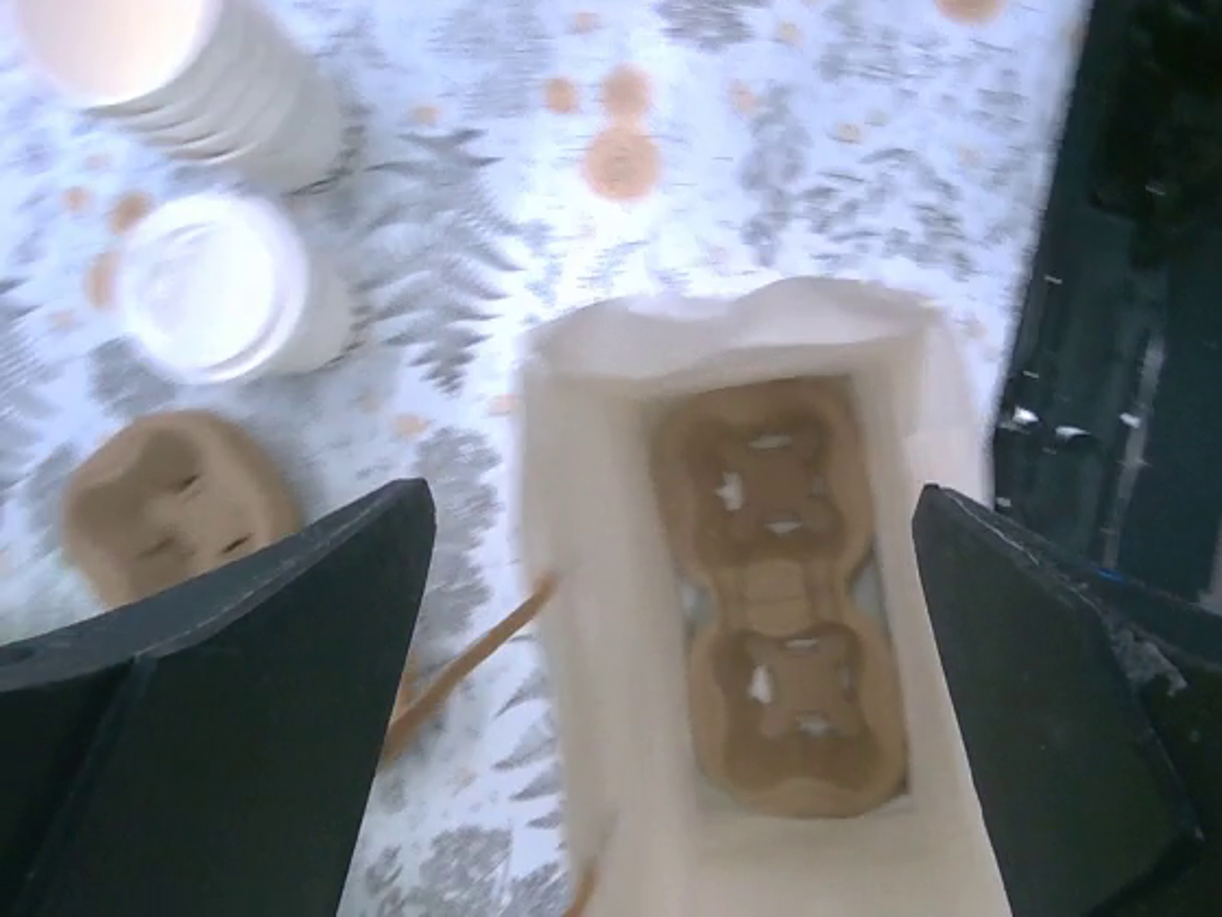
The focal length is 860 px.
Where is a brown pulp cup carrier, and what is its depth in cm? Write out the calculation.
Position in the image: (764, 492)
Opposite edges: (747, 387), (813, 814)
Apparent size = √((813 − 747)² + (814 − 387)²) = 432 px
Physical size ≈ 21.5 cm
Distance = focal length × physical size ÷ apparent size = 860 × 21.5 ÷ 432 = 42.8 cm
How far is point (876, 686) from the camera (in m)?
0.432
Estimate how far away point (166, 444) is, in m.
0.447
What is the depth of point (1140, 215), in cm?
46.6
